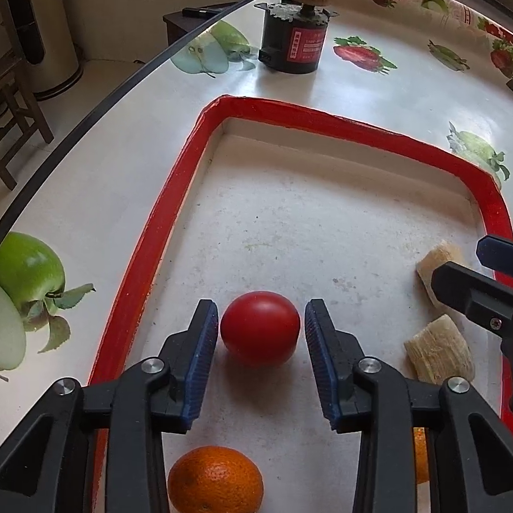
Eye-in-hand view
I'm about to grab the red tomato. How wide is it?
3.2 centimetres, roughly.
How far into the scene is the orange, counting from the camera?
The orange sits about 7.4 centimetres away.
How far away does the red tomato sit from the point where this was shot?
10.8 centimetres, roughly.
